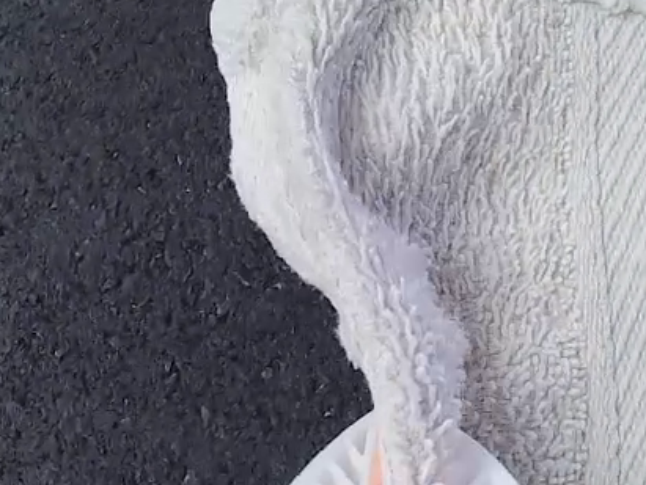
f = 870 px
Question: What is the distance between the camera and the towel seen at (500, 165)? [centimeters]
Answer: Looks like 12.2 cm.

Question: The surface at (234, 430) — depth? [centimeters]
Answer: Close to 10.8 cm.

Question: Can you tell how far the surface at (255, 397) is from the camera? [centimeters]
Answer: It's about 10.9 cm away.

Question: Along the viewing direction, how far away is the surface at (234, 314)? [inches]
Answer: Approximately 4.4 in.

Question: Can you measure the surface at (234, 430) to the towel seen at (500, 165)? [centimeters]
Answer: My estimate is 5.3 cm.

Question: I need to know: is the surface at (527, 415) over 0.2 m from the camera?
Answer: No

